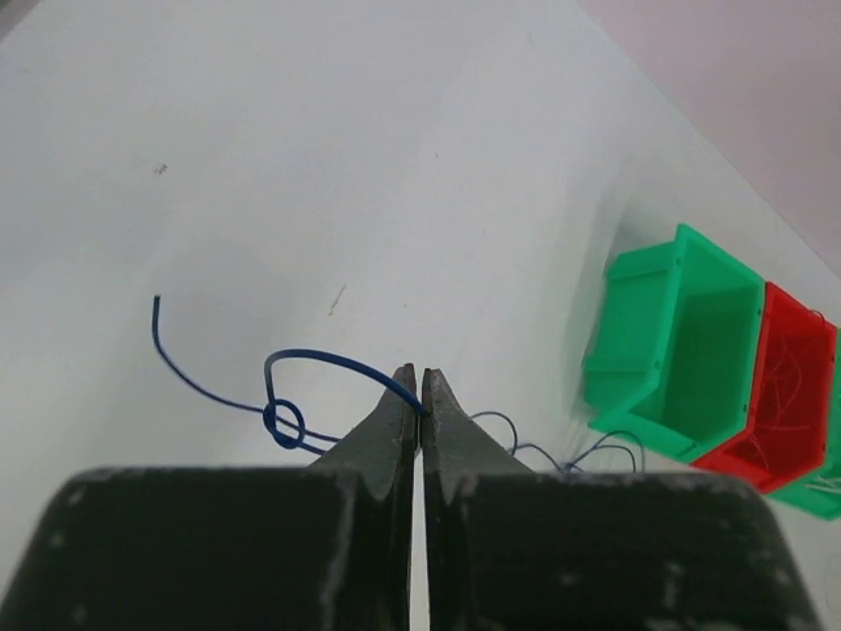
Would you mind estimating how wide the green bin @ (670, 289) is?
13.3 cm or so.
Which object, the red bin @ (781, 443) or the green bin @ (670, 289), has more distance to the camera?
The red bin is further.
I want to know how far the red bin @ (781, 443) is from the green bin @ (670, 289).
My estimate is 23.8 cm.
